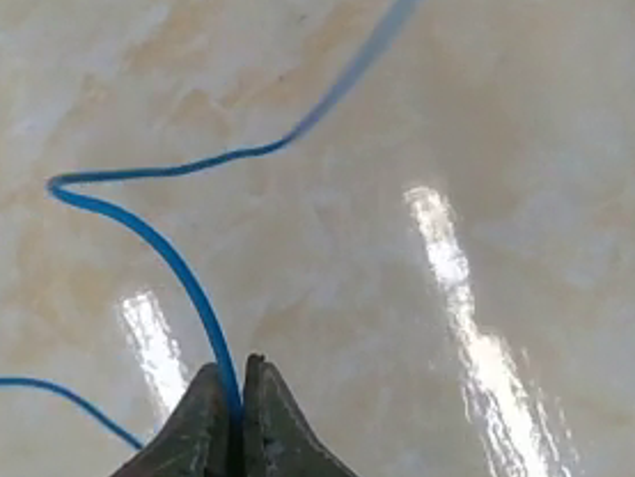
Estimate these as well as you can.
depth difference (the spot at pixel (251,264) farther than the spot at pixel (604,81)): 37 millimetres
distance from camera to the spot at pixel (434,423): 257 millimetres
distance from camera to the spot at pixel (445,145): 246 millimetres
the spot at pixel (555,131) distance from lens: 237 millimetres
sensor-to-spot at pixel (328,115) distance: 255 millimetres
